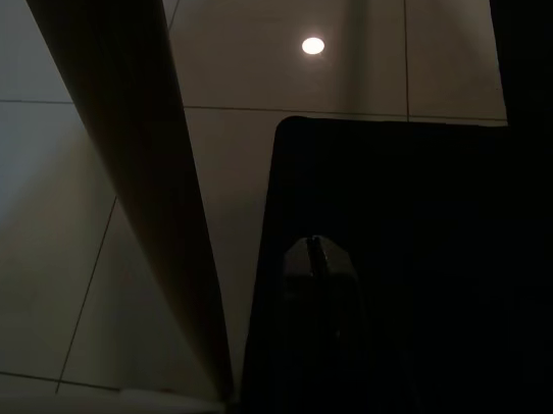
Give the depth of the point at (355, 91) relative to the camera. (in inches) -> 35.9 in
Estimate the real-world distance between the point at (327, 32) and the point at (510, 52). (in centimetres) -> 42.2 cm
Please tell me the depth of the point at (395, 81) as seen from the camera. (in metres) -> 0.917 m
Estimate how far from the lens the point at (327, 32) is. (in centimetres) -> 99.4 cm
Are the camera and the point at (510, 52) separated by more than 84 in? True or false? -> false
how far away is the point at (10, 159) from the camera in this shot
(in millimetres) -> 904 mm
